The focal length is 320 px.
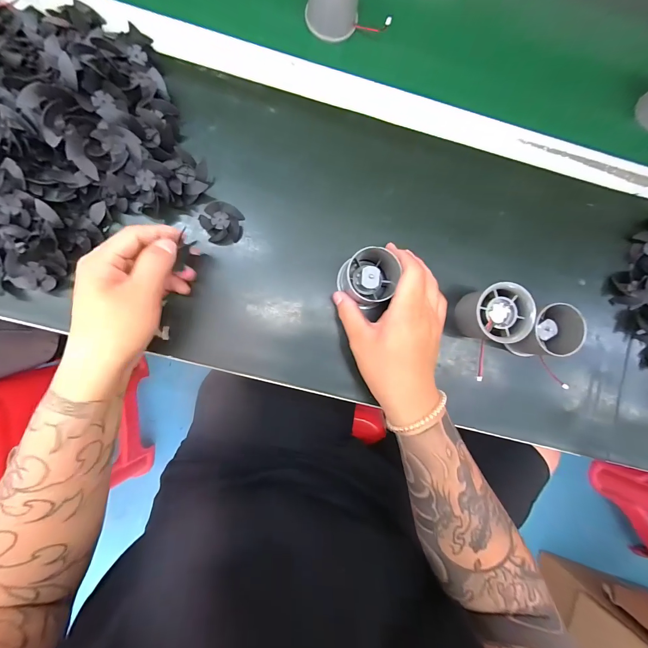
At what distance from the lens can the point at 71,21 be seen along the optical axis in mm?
298

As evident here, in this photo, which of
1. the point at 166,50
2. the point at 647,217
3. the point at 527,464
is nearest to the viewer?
the point at 166,50

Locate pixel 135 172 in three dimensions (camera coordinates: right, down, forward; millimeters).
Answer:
(-171, -137, 294)

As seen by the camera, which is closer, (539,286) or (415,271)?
(415,271)

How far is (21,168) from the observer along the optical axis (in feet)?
0.933

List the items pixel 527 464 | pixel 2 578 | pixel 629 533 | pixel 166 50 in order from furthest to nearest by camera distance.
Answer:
pixel 629 533
pixel 527 464
pixel 166 50
pixel 2 578

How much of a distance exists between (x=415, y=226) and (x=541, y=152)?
152mm

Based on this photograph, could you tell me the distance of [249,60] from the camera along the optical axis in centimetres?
34.5

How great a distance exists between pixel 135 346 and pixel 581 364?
17.81 inches

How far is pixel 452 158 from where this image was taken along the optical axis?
362 millimetres

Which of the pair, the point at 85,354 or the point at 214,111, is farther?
the point at 214,111

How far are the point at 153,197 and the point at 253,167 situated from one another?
10.8 cm

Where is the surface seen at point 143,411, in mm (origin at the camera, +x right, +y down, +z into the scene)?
(-564, 275, 1012)

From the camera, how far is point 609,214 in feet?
1.200

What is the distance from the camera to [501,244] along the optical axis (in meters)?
0.372

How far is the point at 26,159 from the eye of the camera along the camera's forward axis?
11.05 inches

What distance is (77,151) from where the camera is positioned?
27.9cm

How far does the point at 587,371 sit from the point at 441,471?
0.716 ft

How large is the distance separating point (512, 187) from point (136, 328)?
0.400 m

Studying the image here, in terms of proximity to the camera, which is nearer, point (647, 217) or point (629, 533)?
point (647, 217)

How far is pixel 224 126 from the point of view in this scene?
336 millimetres

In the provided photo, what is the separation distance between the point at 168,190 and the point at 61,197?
9.4 cm

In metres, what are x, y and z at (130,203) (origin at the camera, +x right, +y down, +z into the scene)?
(-0.188, -0.117, 0.316)
